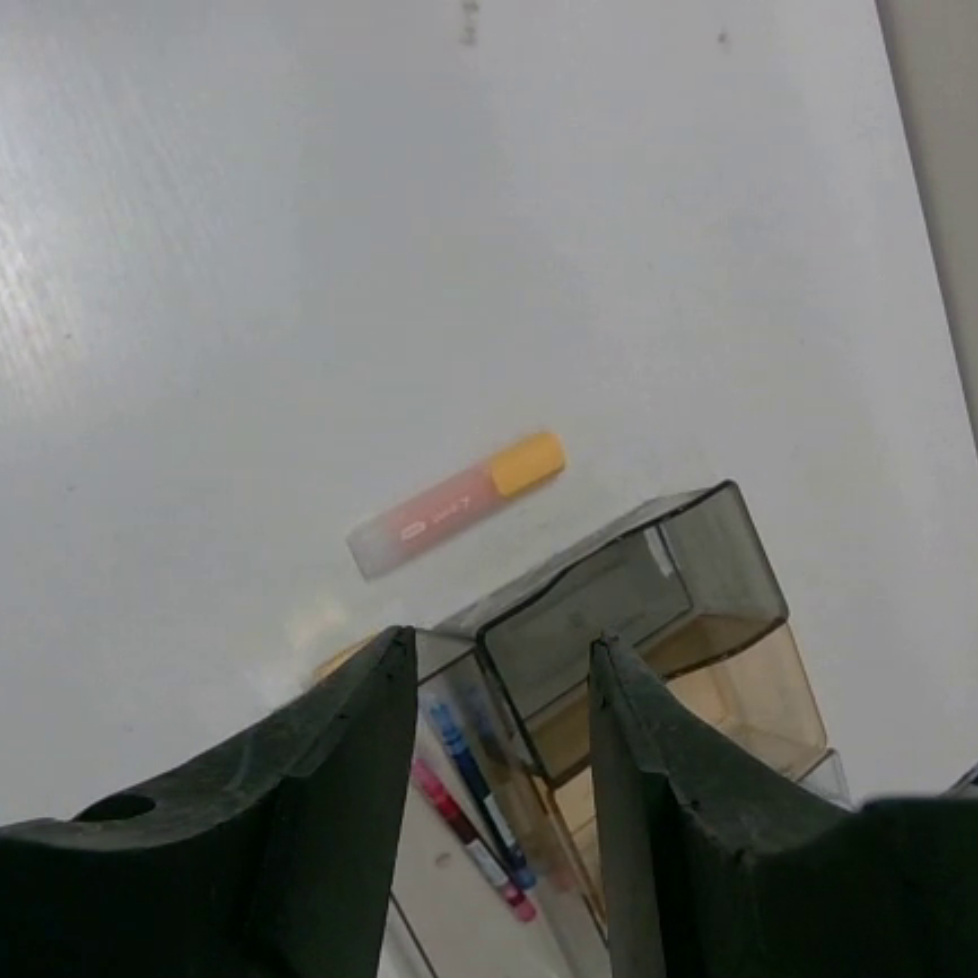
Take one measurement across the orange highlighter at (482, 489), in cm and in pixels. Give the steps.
Real size ≈ 11.5 cm
Opposite edges: (356, 558), (561, 448)
Size in the image = sqrt((561 - 356)^2 + (558 - 448)^2) = 233 px
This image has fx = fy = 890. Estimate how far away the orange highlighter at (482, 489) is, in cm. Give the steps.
Depth = focal length * real size / size in the image = 890 * 11.5 / 233 = 43.9 cm
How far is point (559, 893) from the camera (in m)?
0.457
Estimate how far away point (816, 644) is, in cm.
56.2
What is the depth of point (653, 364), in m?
0.492
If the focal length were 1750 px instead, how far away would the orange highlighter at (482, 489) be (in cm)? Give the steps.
Depth = focal length * real size / size in the image = 1750 * 11.5 / 233 = 86.4 cm
